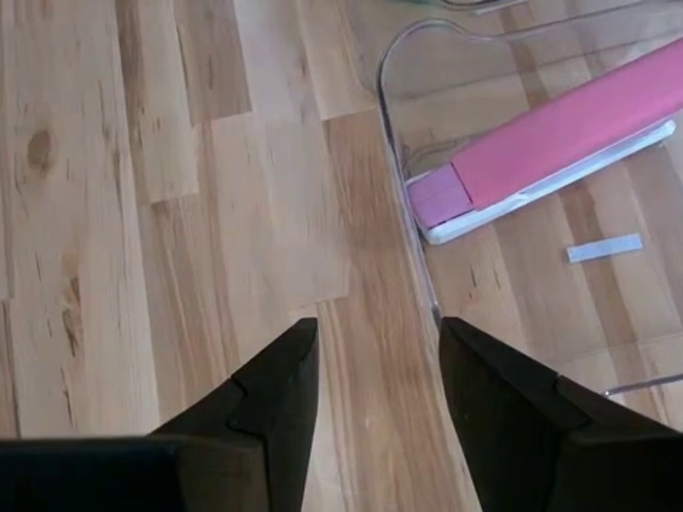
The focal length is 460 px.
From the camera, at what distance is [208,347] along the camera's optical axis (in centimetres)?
28.5

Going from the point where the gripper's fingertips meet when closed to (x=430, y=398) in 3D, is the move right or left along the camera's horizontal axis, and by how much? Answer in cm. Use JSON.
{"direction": "right", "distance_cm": 4.1}

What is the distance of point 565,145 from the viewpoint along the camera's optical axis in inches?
8.69

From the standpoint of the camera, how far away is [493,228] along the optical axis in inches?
11.14

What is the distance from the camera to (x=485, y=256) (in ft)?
0.917

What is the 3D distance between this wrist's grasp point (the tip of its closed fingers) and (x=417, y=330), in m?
0.171

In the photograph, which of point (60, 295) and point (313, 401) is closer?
point (313, 401)

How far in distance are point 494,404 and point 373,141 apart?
0.248 meters

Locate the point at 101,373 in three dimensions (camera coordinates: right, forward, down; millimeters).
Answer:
(-149, 286, 73)

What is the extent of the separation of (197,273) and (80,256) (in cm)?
8.1

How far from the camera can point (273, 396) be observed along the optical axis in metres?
0.069

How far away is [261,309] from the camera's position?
0.287 meters

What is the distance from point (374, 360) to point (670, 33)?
0.286 m

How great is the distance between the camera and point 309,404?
3.50 inches

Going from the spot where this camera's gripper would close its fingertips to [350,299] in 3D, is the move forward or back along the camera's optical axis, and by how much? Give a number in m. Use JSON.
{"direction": "forward", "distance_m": 0.175}

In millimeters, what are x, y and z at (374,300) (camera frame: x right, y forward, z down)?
(20, 282, 27)

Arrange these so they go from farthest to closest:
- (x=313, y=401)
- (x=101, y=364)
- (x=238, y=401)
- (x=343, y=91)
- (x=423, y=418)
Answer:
(x=343, y=91)
(x=101, y=364)
(x=423, y=418)
(x=313, y=401)
(x=238, y=401)

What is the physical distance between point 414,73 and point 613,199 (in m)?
0.150

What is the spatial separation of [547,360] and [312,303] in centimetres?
14.0

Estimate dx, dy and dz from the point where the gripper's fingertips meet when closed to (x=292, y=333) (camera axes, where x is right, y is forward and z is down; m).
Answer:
(-0.021, -0.013, -0.003)

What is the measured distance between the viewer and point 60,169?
31.7cm

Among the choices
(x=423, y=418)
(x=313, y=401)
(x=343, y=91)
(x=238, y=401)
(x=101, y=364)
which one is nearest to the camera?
(x=238, y=401)

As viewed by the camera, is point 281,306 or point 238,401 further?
point 281,306

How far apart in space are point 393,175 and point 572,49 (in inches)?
5.80

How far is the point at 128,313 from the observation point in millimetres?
292

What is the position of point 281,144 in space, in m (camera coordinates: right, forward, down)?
(-0.040, 0.309, -0.074)

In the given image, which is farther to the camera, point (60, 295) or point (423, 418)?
point (60, 295)
